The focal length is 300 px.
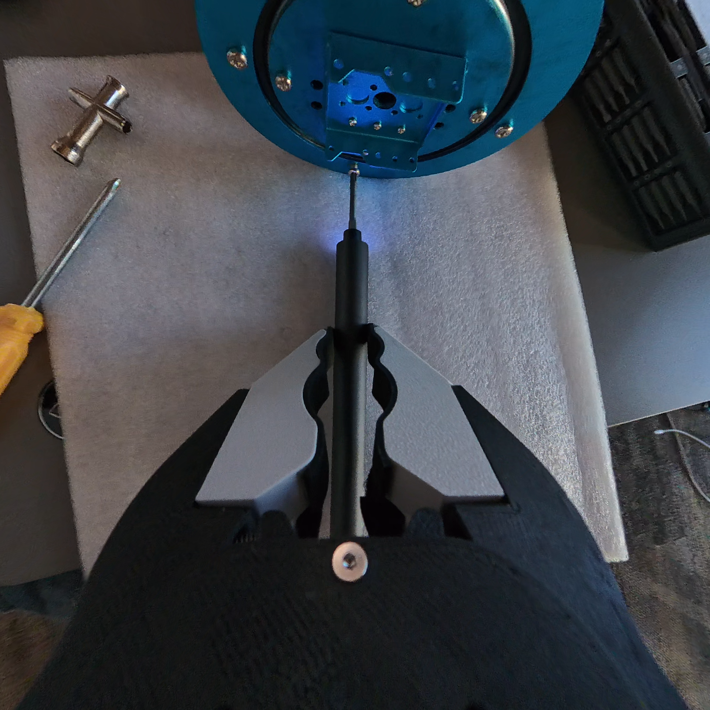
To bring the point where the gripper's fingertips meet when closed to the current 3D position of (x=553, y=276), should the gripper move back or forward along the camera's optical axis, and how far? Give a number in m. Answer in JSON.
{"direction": "forward", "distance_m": 0.022}

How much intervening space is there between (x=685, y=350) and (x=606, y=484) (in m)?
0.10

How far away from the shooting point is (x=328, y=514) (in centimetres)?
15.4

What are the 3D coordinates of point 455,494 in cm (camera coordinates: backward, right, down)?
(-6.4, 2.2, 3.0)

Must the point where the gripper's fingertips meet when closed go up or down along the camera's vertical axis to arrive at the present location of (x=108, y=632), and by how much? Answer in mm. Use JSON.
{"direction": "down", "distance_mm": 56}

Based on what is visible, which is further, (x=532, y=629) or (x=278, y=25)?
(x=278, y=25)

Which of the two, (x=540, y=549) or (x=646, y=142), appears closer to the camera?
(x=540, y=549)

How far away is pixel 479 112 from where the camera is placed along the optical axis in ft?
0.36

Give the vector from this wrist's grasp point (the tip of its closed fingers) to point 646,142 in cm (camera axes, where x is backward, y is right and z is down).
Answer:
(-1.2, 16.4, -10.5)

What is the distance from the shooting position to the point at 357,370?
14.1 centimetres

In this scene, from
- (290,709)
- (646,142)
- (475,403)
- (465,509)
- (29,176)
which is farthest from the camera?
(646,142)

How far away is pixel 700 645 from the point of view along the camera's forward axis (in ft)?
3.12

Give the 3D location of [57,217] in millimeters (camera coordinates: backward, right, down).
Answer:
(-145, -145, -67)

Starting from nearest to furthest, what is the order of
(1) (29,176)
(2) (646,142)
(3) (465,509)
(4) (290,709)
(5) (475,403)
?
(4) (290,709) → (3) (465,509) → (5) (475,403) → (1) (29,176) → (2) (646,142)

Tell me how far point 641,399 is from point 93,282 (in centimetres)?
31.1

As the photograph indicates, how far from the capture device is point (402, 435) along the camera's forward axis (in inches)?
3.08

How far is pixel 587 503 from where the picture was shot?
171mm

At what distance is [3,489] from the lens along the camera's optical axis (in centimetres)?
13.9

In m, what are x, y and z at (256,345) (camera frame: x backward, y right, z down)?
(-0.153, -0.051, -0.005)

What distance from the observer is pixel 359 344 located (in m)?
0.14

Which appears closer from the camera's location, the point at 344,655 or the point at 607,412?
the point at 344,655

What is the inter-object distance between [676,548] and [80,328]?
156.0 cm

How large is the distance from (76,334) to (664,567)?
1.54m

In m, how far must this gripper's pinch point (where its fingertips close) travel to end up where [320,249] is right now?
0.05

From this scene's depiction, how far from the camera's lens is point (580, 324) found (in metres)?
0.18

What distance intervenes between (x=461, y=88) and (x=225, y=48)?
3.07 inches

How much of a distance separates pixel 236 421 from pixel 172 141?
0.16 metres
